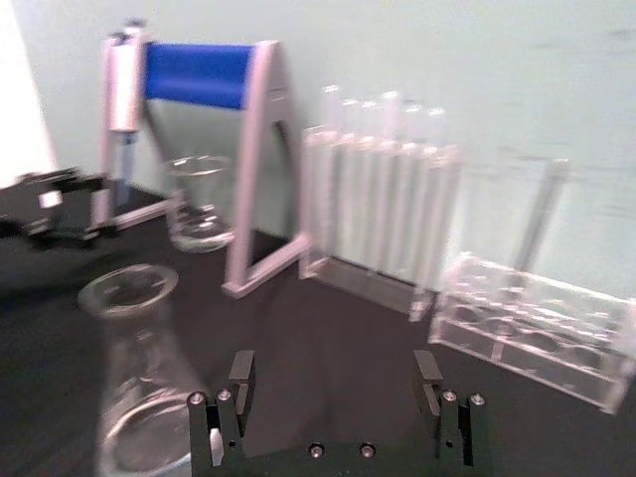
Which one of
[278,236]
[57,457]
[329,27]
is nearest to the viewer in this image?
[57,457]

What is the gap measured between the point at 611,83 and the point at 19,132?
1.15m

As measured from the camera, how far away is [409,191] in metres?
0.46

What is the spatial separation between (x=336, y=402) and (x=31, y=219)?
315mm

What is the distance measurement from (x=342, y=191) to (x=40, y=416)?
380mm

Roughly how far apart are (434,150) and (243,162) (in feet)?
0.64

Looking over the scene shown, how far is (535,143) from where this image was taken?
36.5 cm

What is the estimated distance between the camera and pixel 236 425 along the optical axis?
0.13m

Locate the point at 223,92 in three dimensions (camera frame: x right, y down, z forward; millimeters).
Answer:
(-103, -162, 434)

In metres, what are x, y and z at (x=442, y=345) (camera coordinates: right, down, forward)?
(0.128, 0.107, 0.392)

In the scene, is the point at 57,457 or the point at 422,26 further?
the point at 422,26

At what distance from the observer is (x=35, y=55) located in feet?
2.82

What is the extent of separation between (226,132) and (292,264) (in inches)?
9.37

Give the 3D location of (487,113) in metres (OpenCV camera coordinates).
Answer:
(0.168, -0.122, 0.379)

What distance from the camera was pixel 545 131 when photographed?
357 millimetres

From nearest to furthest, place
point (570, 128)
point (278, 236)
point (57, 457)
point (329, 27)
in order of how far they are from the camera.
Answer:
point (57, 457)
point (570, 128)
point (329, 27)
point (278, 236)

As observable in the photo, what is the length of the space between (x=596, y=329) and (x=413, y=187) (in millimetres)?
232

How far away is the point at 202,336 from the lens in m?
0.39

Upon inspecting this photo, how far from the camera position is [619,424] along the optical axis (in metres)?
0.32

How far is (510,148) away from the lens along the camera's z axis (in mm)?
379

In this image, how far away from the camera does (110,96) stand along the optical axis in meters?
0.53

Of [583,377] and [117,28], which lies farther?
[117,28]

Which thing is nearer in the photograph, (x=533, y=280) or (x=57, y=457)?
(x=57, y=457)
